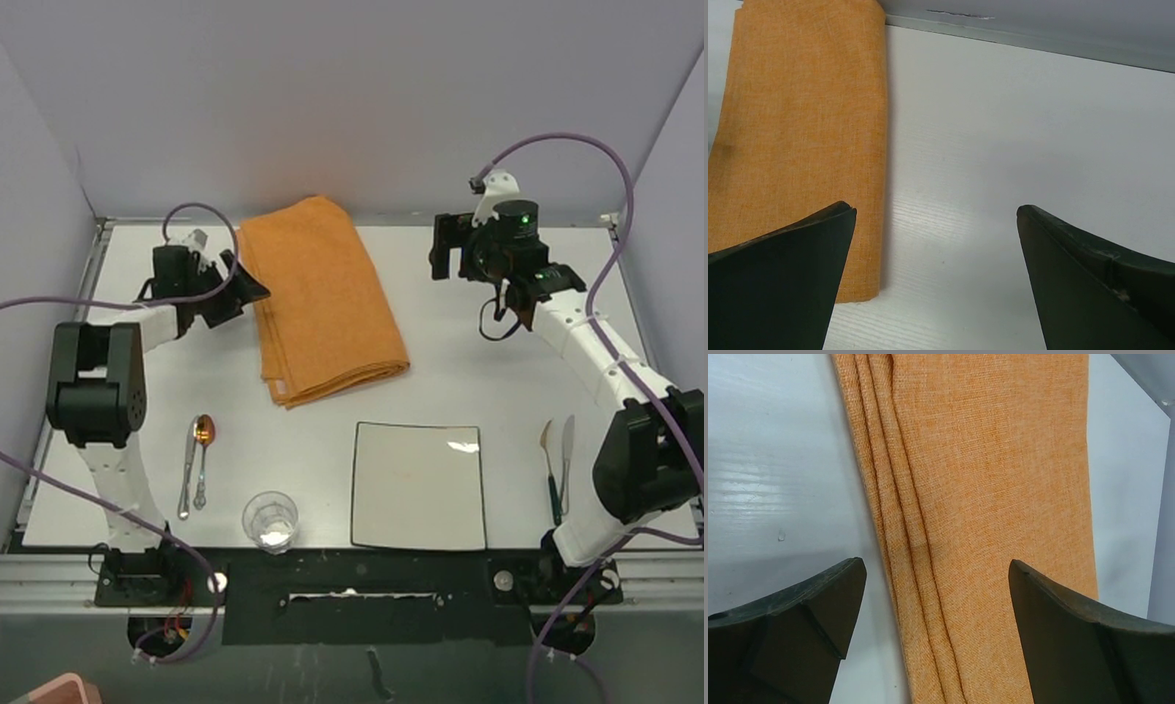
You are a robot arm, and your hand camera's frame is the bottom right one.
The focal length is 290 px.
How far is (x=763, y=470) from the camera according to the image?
139 mm

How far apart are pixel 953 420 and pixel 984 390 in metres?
0.037

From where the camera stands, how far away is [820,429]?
0.505 feet

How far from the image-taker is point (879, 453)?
0.172 meters

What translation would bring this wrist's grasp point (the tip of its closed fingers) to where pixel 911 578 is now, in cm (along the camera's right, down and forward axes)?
(-1.5, 1.7, 4.9)

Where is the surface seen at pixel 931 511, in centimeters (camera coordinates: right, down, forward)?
(-0.5, -1.4, 19.6)

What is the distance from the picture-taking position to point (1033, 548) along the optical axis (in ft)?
0.871

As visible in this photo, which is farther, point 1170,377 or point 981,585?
point 1170,377

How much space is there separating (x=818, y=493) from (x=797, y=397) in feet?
0.163

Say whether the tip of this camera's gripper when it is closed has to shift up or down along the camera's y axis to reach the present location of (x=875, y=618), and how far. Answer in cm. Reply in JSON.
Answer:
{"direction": "down", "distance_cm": 4.1}

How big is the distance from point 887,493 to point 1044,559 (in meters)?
0.177

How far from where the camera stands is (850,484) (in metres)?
0.169

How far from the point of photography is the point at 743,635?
6.1 cm

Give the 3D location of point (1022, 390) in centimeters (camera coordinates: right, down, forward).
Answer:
(6.9, -11.6, 23.3)

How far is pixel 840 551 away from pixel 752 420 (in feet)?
0.258

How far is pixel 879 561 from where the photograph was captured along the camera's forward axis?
188 mm

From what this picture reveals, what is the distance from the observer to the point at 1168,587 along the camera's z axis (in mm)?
690

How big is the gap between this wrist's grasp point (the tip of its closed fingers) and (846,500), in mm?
63

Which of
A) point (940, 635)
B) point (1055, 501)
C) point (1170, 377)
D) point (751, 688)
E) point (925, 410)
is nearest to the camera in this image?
point (751, 688)

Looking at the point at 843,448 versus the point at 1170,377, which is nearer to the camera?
the point at 843,448

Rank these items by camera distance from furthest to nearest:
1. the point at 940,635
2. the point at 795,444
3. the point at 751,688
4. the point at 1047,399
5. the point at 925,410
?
the point at 1047,399 > the point at 940,635 > the point at 925,410 > the point at 795,444 > the point at 751,688

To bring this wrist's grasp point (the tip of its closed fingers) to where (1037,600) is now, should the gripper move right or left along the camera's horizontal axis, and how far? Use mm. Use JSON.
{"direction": "right", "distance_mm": 39}

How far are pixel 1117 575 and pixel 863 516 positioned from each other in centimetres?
49.3

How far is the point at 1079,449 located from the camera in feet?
0.960

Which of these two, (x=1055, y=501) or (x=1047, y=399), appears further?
(x=1055, y=501)

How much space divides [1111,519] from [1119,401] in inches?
7.12

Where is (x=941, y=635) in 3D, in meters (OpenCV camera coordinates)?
(0.002, 0.079, 0.217)
